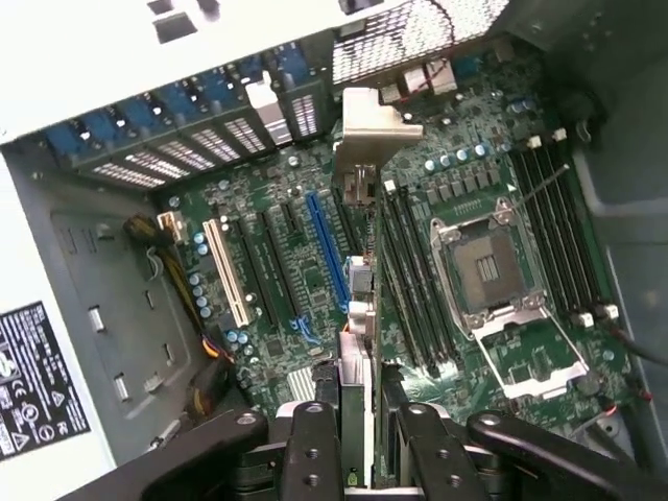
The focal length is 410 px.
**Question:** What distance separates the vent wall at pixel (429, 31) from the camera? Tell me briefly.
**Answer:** Estimated at 249 mm.

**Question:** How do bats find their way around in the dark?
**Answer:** Many bats make high-pitched calls and listen for the echoes.

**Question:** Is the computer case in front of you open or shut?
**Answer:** Open

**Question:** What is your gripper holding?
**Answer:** A circuit card with a metal bracket

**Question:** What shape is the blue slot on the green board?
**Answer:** It is a long, narrow, straight strip.

